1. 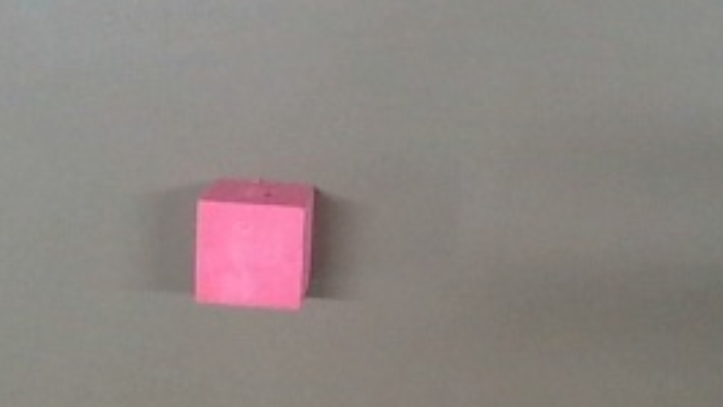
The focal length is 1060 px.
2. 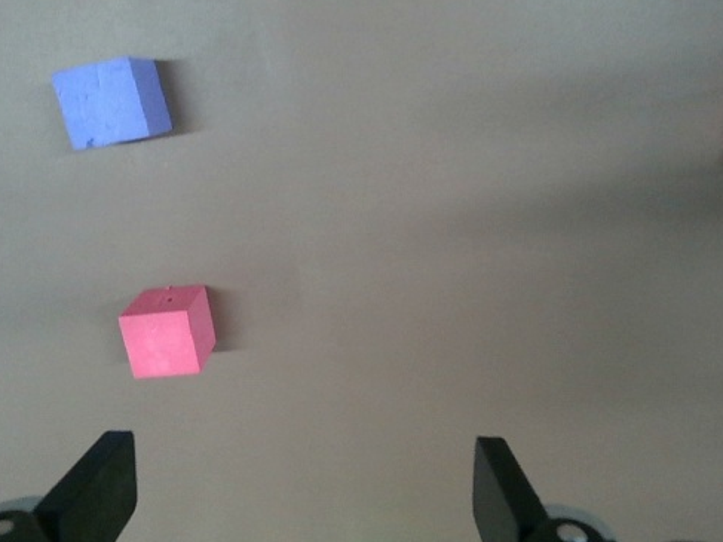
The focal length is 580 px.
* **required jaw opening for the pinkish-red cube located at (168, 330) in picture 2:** 8cm
